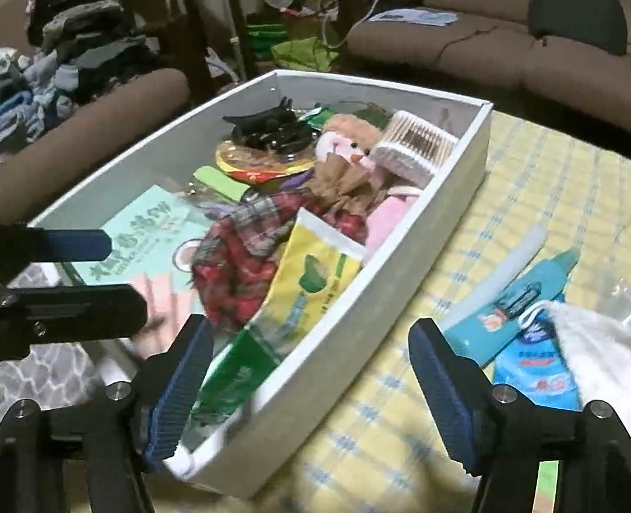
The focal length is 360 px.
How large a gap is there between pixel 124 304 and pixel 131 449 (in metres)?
0.06

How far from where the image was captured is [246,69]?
1363mm

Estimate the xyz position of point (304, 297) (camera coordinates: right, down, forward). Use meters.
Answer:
(-0.007, 0.025, 0.218)

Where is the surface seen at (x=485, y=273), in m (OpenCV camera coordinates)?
(0.151, 0.018, 0.296)

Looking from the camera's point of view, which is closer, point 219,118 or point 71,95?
point 219,118

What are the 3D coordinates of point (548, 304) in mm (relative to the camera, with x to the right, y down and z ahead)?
(175, 39, 228)

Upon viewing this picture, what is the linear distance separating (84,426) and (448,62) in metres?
1.11

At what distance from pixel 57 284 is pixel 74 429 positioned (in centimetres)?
20.3

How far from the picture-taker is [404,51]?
961 mm

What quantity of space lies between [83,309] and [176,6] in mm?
1276

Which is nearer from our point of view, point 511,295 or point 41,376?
point 511,295

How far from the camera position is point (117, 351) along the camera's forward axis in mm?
204

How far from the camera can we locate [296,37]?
1.35 metres

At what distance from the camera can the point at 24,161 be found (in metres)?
0.68

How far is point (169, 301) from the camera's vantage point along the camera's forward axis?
0.878 ft

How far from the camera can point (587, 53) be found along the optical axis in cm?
70.4

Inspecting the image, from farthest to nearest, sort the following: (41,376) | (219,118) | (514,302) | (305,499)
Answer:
(219,118) → (41,376) → (514,302) → (305,499)

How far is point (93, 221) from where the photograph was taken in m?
0.34

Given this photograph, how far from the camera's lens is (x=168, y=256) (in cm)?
30.4

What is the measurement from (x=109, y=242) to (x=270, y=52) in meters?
1.62

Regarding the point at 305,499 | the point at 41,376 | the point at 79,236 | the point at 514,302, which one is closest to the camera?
the point at 79,236

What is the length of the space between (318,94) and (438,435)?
41.3 cm

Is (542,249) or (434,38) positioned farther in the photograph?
(434,38)
